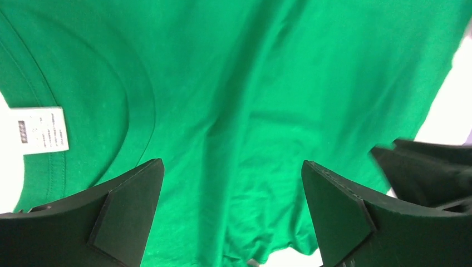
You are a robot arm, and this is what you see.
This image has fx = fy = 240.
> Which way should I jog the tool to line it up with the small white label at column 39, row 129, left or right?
left
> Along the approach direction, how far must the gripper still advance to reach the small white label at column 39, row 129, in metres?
0.028
